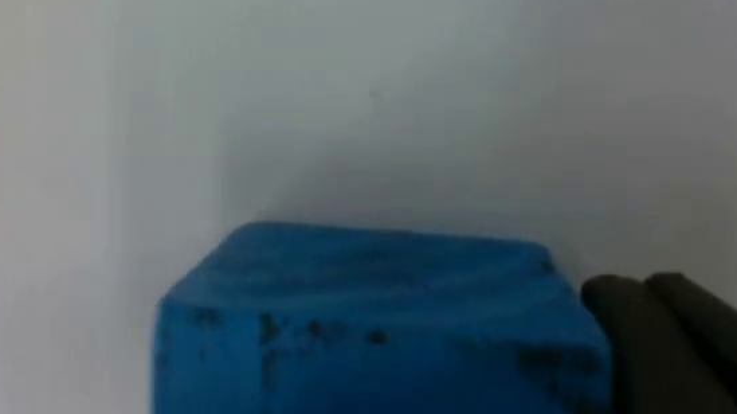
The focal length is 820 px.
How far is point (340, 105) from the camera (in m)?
0.14
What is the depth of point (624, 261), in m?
0.13
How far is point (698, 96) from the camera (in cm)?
12.8
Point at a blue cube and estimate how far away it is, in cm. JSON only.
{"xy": [262, 329], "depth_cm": 9.1}
